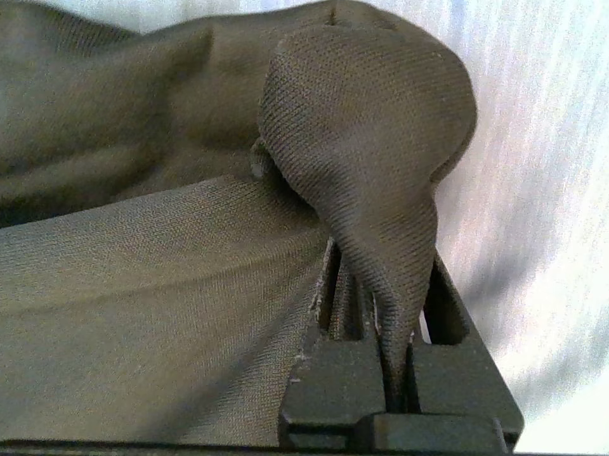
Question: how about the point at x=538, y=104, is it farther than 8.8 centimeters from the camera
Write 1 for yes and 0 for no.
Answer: 1

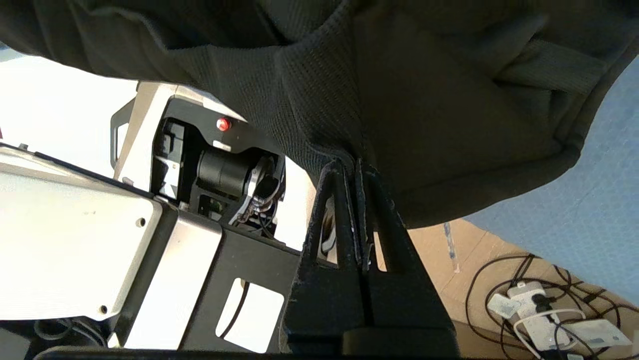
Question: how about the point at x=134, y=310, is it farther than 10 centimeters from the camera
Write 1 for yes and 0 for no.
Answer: 1

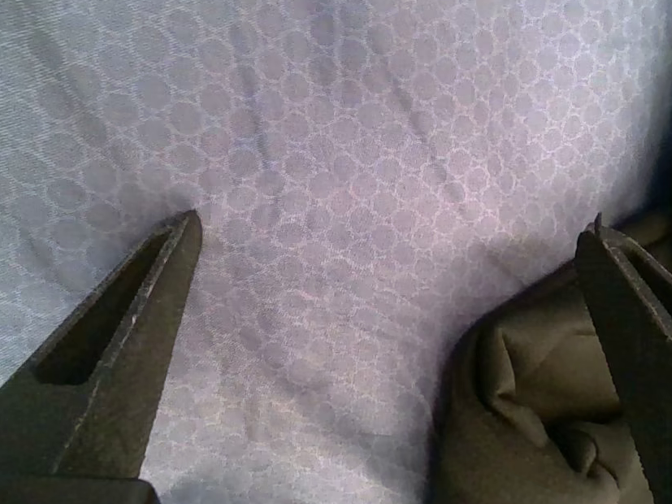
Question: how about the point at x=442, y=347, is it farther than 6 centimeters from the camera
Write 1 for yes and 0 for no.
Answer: 1

